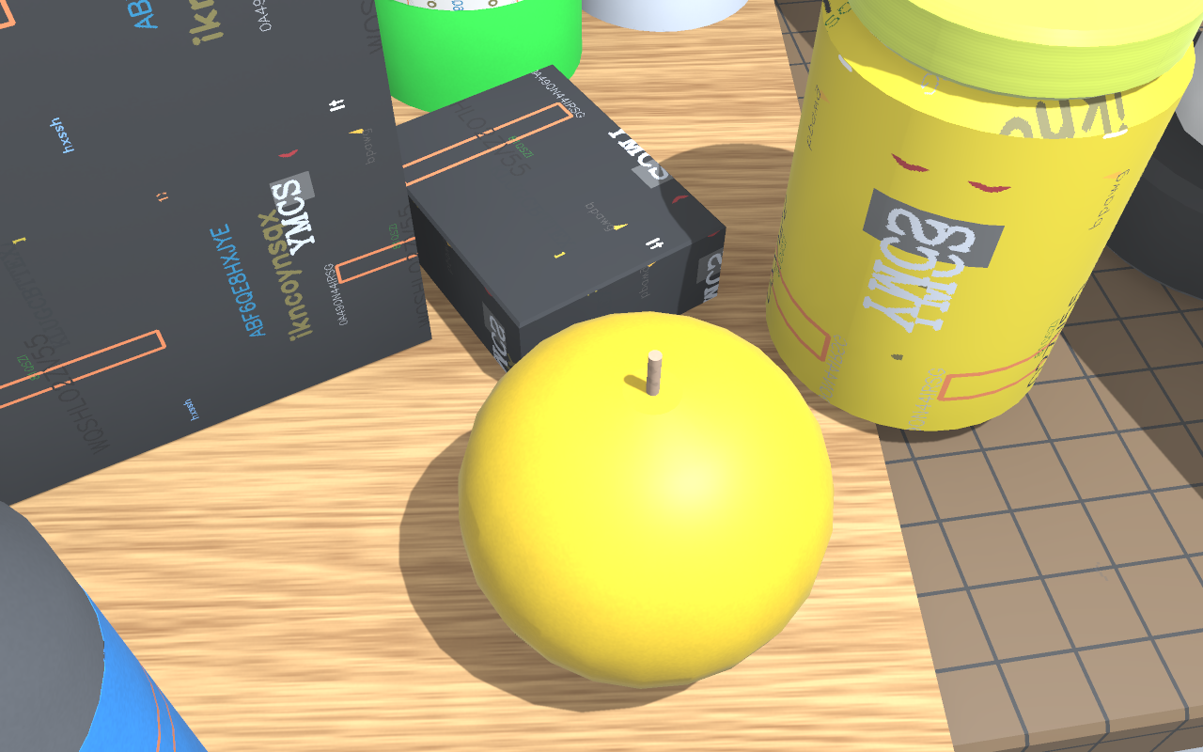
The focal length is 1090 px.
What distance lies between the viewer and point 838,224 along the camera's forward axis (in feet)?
0.80

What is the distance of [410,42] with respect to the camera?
1.137ft

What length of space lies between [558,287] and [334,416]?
69 millimetres

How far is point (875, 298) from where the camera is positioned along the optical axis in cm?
24.9

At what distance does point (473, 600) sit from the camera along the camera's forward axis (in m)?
0.25

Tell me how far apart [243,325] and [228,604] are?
0.217 feet

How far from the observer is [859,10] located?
0.708ft

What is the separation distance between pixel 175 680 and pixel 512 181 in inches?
5.98

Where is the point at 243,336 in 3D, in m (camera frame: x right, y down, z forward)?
(-0.087, -0.010, 0.267)

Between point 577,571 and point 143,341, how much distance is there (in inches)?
4.90

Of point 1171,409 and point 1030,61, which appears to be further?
point 1171,409

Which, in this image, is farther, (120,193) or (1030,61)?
(120,193)

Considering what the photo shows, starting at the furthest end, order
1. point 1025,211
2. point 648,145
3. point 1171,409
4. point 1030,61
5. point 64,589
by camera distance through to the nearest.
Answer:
point 648,145, point 1171,409, point 1025,211, point 1030,61, point 64,589

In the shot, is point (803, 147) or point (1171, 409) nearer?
point (803, 147)

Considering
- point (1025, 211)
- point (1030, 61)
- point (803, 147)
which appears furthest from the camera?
point (803, 147)

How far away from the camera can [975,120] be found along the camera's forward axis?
207 millimetres

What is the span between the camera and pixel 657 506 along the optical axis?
193 millimetres

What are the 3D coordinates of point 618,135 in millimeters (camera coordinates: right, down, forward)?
(5, -69, 315)

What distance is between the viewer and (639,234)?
11.40 inches

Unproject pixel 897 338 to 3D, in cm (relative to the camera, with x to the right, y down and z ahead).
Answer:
(6.9, -0.9, 25.5)

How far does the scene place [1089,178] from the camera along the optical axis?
0.21m

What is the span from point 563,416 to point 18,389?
5.16 inches

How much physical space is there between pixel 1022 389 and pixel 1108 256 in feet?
0.26
